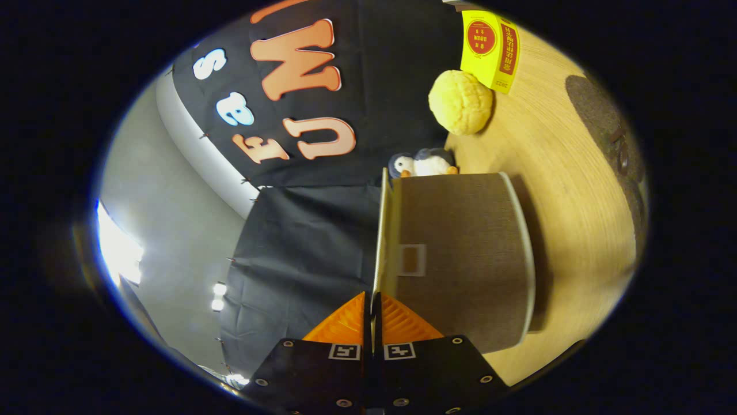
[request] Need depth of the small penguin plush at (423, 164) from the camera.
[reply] 54.0 cm
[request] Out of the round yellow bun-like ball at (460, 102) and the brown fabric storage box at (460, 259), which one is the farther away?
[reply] the round yellow bun-like ball
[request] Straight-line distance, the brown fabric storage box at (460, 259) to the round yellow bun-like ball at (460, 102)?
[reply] 31.6 cm
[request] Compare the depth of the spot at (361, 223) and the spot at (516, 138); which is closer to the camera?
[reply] the spot at (516, 138)
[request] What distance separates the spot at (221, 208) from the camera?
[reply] 168.6 cm
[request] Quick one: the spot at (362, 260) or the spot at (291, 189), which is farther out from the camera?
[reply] the spot at (291, 189)
